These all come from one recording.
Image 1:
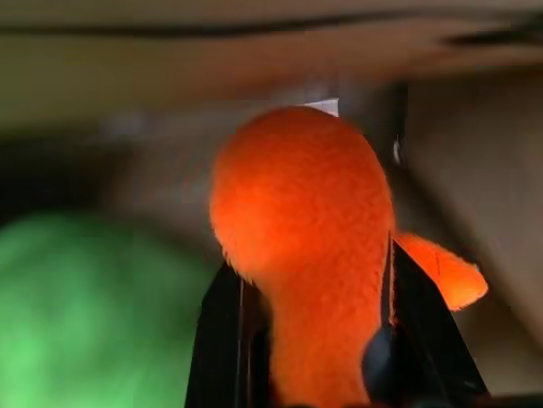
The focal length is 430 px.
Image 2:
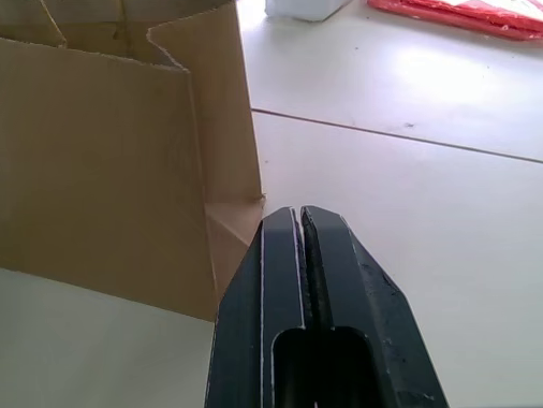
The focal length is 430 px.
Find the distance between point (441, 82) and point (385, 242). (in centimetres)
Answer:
Roughly 19.4cm in a straight line.
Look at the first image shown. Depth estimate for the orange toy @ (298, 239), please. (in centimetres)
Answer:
7.3cm or so.
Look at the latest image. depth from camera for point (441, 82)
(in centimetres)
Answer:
Point (441, 82) sits about 38.3cm away.
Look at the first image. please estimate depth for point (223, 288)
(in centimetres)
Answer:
Looks like 7.9cm.
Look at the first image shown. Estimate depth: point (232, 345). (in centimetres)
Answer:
It's roughly 6.9cm from the lens.
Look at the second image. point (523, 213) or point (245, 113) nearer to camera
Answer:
That's point (245, 113).
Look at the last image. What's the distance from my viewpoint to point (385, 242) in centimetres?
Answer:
Depth: 27.3cm.
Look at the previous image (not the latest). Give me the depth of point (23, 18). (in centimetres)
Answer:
Maybe 7.5cm.
